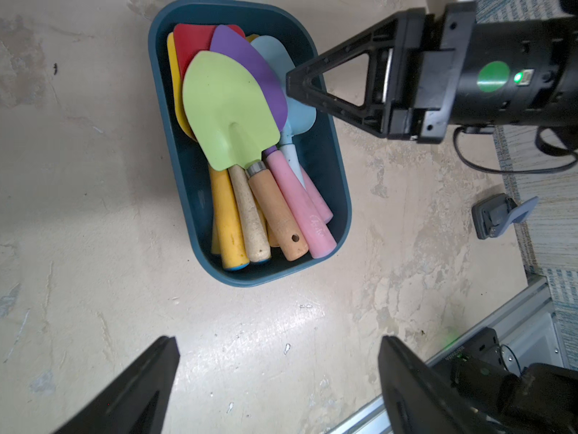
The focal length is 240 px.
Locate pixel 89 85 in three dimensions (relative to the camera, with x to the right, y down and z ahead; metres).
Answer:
(-0.192, -0.118, 0.222)

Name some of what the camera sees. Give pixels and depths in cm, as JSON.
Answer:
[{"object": "wooden-handled lime-green metal shovel", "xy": [229, 109], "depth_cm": 21.6}, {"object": "mottled beige counter", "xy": [57, 187], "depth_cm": 20.8}]

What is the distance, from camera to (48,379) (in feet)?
0.658

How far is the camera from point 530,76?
137 mm

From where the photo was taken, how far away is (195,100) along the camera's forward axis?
0.204 metres

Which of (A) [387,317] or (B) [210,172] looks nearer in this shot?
(B) [210,172]

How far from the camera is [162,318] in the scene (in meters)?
0.238

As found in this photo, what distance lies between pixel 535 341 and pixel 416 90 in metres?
0.603

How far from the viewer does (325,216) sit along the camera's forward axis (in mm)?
263

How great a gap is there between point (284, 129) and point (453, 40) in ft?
0.483

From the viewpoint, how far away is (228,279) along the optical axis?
0.203m

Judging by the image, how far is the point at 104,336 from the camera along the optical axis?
21.8 cm

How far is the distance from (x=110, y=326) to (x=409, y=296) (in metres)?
0.376

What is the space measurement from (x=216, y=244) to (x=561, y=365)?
0.722 m

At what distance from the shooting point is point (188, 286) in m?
0.249

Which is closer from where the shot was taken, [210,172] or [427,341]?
[210,172]

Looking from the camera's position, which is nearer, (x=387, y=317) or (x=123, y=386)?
(x=123, y=386)

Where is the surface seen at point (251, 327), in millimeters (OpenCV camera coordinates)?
(-43, 116, 274)
